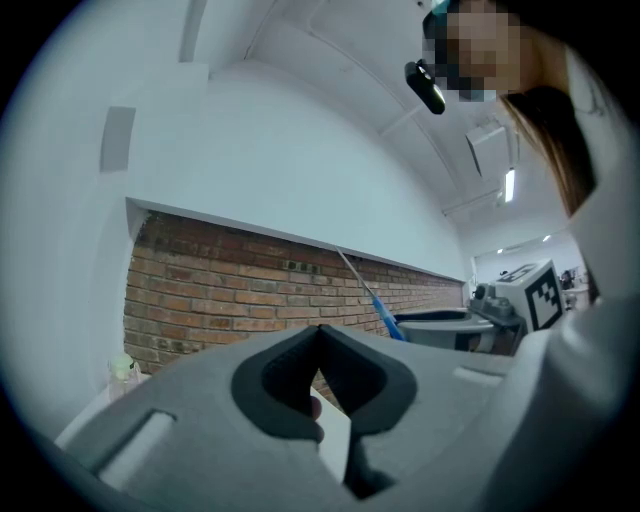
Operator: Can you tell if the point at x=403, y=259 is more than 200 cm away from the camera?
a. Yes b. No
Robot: b
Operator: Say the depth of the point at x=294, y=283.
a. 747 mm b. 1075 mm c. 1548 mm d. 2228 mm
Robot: a
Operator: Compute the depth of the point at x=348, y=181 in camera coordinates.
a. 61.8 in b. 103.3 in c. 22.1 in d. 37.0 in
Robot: d
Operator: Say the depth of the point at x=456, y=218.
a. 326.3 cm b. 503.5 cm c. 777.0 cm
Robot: a
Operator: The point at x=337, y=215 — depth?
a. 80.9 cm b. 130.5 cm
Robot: a
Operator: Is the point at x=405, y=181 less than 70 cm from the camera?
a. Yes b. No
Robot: b
